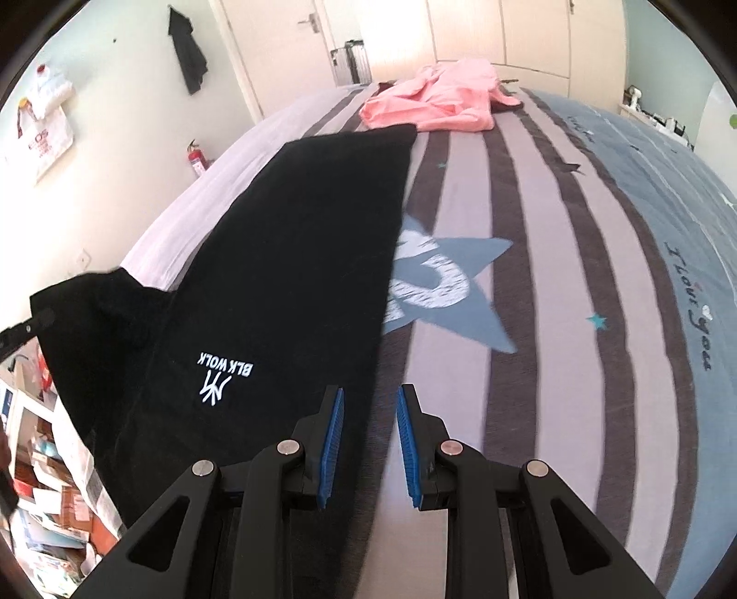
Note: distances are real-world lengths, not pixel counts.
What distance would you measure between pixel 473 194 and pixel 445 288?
164mm

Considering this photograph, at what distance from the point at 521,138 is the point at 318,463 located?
599mm

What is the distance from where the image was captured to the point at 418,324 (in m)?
0.23

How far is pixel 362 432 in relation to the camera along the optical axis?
189 mm

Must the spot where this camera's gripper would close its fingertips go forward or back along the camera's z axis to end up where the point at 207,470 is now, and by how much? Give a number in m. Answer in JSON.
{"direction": "back", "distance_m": 0.067}

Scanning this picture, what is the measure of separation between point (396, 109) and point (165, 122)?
6.477 ft

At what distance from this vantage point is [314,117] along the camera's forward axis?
0.65m

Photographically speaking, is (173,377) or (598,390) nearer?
(598,390)

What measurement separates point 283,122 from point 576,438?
0.96m

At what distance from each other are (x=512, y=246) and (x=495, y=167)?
184mm

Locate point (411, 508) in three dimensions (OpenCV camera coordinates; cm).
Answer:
(2.8, 12.5, 15.5)

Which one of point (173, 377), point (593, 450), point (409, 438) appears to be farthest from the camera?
point (173, 377)

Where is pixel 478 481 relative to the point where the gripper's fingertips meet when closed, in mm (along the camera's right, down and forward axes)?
(28, 6, -67)

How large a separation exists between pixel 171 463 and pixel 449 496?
0.834 ft

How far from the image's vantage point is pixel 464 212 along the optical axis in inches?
11.87

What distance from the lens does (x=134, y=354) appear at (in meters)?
0.27

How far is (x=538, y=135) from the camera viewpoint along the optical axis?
0.42 meters

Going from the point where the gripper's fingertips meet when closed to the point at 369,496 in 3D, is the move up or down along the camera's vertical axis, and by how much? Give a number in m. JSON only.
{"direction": "down", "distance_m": 0.083}

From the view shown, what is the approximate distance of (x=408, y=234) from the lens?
0.29 m

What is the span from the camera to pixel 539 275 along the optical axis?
23.5 cm

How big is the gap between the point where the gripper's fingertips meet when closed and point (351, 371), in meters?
0.09

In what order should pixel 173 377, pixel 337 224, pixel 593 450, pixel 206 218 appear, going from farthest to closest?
pixel 206 218 → pixel 337 224 → pixel 173 377 → pixel 593 450

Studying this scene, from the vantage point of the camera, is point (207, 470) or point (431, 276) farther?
point (431, 276)

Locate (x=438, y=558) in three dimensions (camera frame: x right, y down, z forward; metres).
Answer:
(0.045, 0.156, 0.131)

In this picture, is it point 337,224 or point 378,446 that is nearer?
point 378,446

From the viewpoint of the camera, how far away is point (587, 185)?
30.8cm

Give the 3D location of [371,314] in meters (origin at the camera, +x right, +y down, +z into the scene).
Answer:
(0.003, -0.003, 0.241)
